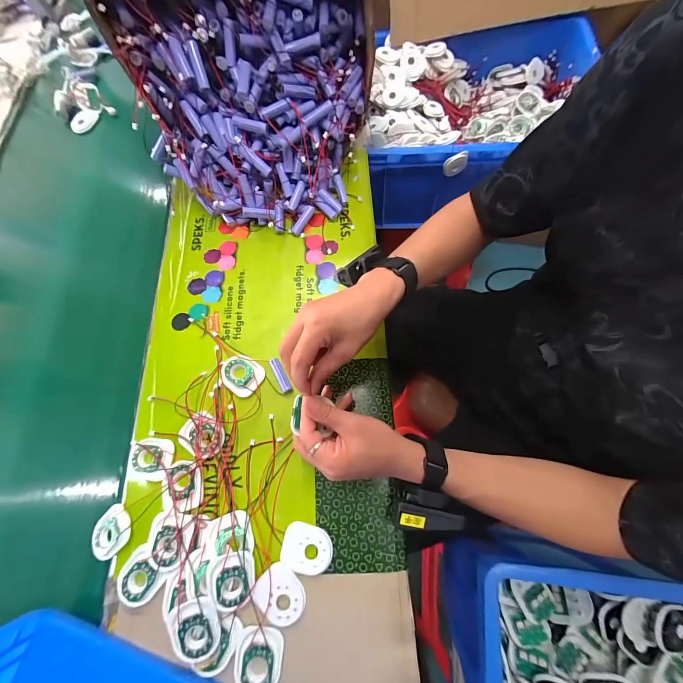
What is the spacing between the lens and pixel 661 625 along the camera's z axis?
356mm

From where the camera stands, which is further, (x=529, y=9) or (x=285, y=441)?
(x=529, y=9)

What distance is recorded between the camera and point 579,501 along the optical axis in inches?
12.00

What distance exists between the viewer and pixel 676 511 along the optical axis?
0.877ft

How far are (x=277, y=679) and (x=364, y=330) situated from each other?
371 millimetres

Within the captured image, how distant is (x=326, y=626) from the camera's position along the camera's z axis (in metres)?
0.33

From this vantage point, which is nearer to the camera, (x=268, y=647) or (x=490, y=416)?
(x=268, y=647)

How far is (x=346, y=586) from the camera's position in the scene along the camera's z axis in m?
0.34

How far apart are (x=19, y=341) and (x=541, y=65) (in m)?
1.51

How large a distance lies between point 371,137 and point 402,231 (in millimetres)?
250

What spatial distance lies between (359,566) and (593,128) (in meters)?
0.48

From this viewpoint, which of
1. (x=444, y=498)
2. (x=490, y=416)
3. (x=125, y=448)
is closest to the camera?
(x=444, y=498)

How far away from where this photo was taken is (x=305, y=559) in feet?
1.13

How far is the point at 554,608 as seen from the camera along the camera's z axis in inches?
15.68

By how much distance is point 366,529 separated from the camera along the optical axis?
1.164 feet

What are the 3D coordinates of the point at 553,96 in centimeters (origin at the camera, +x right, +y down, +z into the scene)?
(54.9, -63.6, 78.5)

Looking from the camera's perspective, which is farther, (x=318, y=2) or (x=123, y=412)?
(x=123, y=412)

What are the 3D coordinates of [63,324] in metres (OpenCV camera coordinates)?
(-0.768, -0.046, 0.835)

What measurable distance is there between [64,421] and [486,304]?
43.05 inches

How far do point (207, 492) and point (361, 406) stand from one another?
0.22 m

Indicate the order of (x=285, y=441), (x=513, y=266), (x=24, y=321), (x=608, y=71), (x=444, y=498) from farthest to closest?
(x=24, y=321), (x=513, y=266), (x=285, y=441), (x=444, y=498), (x=608, y=71)

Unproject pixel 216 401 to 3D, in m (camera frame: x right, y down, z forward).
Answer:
(-0.168, 0.081, 0.406)

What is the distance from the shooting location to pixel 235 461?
387 millimetres
